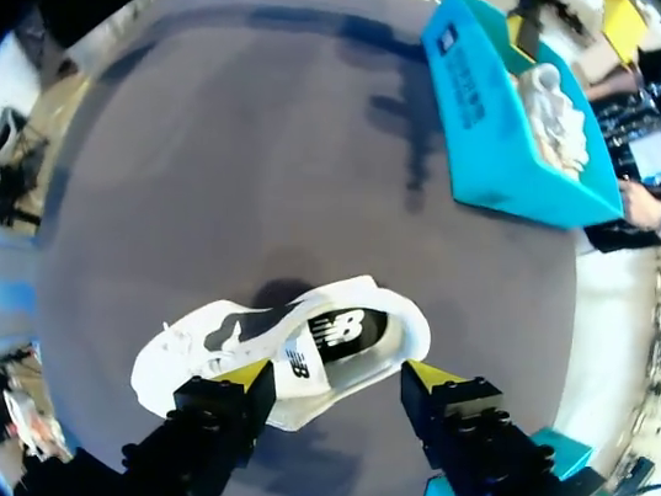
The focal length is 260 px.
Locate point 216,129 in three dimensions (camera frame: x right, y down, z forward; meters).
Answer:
(-0.142, -0.148, 0.275)

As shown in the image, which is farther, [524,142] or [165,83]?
[165,83]

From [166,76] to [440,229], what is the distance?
0.461 m

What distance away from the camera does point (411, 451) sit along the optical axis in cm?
25.4

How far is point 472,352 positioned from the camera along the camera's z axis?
0.284m

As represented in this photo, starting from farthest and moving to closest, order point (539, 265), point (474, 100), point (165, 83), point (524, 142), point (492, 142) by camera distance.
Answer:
point (539, 265)
point (165, 83)
point (474, 100)
point (492, 142)
point (524, 142)

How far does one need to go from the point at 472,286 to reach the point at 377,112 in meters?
0.259

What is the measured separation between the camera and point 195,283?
249mm

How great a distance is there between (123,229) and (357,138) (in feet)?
1.015

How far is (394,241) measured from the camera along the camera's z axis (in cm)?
28.7

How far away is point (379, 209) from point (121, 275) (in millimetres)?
319

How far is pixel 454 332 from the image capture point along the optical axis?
0.283 m

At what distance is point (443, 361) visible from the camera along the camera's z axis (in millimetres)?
276

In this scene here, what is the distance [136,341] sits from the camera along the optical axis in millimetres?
226

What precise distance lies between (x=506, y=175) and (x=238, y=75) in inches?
14.15

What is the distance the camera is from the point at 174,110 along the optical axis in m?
0.271

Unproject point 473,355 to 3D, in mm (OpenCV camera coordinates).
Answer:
(188, 139, 283)

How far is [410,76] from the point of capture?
0.330 meters

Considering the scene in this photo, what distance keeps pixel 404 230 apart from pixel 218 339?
22.5cm

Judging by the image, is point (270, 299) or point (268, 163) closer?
point (270, 299)

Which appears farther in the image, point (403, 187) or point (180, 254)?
point (403, 187)

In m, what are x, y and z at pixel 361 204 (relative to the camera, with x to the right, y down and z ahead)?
(0.034, -0.049, 0.287)

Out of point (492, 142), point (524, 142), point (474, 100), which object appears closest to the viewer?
point (524, 142)
